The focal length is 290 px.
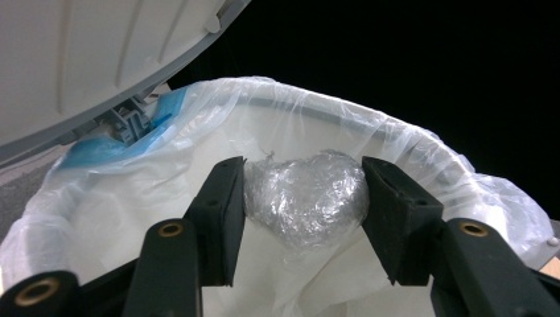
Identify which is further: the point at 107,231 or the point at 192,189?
the point at 192,189

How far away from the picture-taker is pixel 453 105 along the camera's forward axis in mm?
343

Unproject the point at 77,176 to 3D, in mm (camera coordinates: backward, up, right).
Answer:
(-141, -9, -101)

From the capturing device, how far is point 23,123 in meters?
0.114

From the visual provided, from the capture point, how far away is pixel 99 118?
16.1cm

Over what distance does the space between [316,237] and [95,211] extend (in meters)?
0.131

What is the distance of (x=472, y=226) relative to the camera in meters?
0.067

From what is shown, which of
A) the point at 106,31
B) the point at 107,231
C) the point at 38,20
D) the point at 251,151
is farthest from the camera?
the point at 251,151

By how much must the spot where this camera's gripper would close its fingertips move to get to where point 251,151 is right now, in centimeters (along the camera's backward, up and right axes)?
(-13.4, 1.4, -3.4)

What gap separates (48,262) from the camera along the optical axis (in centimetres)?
11.0

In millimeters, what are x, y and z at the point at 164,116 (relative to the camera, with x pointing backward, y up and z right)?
(-176, 26, -71)

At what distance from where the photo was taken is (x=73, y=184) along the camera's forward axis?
13.8cm

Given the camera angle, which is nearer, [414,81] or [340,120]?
[340,120]

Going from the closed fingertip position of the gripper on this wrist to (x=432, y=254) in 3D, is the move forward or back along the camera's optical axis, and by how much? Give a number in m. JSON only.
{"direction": "back", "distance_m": 0.041}

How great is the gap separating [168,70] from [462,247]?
0.601ft

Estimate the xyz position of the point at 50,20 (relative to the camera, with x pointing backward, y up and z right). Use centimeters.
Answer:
(-9.1, 4.4, -7.3)

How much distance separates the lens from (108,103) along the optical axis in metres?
0.152

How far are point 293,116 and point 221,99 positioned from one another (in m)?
0.057

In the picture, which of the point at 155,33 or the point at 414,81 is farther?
the point at 414,81

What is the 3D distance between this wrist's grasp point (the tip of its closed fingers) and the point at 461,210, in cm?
9.1

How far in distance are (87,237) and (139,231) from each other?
4.8 cm

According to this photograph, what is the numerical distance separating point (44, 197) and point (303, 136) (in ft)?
0.538

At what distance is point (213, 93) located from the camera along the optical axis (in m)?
0.213

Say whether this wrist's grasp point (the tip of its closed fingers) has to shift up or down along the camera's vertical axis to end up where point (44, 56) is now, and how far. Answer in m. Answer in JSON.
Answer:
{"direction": "up", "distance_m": 0.043}

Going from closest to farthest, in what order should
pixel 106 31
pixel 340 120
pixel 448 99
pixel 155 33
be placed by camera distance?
pixel 106 31 < pixel 155 33 < pixel 340 120 < pixel 448 99

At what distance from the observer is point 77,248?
132 mm

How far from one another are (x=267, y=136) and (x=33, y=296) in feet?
0.642
